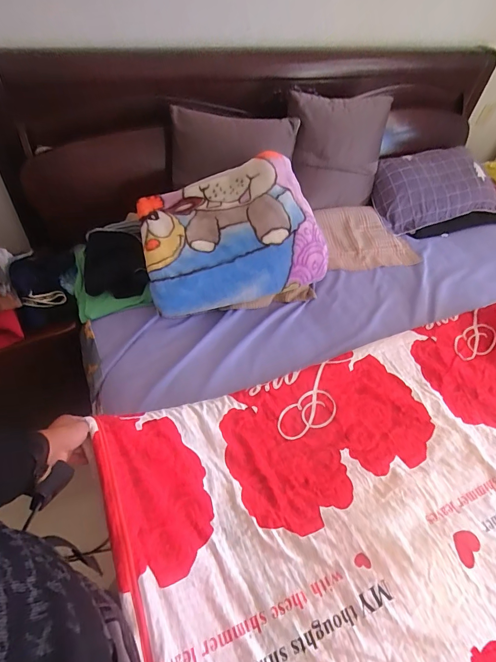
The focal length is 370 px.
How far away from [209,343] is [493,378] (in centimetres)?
78.6

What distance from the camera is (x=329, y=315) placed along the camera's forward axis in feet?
3.801

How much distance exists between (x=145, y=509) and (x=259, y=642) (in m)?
0.286

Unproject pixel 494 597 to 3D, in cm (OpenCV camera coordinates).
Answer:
(45.7, 49.3, 68.7)

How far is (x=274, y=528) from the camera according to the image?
2.376ft

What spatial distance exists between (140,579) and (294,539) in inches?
11.29

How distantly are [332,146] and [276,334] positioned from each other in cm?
75.5

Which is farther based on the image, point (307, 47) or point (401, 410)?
point (307, 47)

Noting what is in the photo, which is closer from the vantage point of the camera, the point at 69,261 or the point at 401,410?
the point at 401,410

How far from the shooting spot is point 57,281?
1.092 metres

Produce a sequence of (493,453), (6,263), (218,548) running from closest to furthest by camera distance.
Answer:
(218,548)
(493,453)
(6,263)

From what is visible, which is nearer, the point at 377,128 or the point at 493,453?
the point at 493,453

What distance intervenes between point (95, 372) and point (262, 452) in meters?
0.525

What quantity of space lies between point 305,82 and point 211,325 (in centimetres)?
104.5

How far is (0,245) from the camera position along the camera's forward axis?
1118 mm

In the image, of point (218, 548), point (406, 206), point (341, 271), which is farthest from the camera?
point (406, 206)

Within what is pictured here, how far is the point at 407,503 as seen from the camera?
30.53 inches

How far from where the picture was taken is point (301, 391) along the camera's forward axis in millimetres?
928

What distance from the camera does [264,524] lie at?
2.386 ft

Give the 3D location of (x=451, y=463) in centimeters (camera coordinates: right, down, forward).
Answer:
(46.3, 30.3, 84.6)

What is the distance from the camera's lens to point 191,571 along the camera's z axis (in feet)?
2.134

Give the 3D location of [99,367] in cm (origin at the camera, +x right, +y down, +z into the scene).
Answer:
(-41.0, 10.1, 102.3)

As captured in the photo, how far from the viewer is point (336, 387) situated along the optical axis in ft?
3.134
